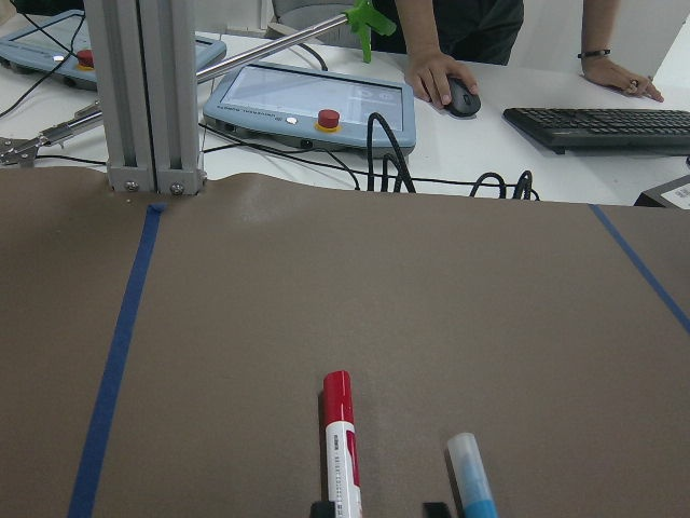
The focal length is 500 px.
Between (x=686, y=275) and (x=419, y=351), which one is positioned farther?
(x=686, y=275)

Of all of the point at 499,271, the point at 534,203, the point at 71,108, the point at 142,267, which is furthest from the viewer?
the point at 71,108

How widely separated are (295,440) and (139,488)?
8.3 centimetres

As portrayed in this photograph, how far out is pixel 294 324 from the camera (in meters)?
0.349

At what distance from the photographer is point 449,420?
1.024 ft

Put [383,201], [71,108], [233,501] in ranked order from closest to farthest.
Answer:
1. [233,501]
2. [383,201]
3. [71,108]

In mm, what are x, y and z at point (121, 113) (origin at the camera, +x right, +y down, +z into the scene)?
(-161, -106, 359)

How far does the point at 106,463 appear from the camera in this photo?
0.839 ft

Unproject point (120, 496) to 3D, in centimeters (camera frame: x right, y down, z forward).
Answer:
(-11.0, 11.6, 24.5)

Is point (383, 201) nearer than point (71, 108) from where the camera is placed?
Yes

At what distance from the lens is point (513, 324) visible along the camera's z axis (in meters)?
0.389

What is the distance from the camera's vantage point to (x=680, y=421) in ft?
1.132

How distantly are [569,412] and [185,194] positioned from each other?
341 mm

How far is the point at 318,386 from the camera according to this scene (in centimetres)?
31.4

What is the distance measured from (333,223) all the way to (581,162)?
1.965ft

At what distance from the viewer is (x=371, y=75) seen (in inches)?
38.36

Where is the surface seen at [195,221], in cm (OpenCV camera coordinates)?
(-12.2, -3.2, 40.9)

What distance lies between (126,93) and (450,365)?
293mm

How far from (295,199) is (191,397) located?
0.726 feet

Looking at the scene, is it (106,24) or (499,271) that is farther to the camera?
(499,271)

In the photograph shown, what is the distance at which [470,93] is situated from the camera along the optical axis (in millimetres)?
906

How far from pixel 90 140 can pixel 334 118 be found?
0.332 m

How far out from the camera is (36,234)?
368 millimetres
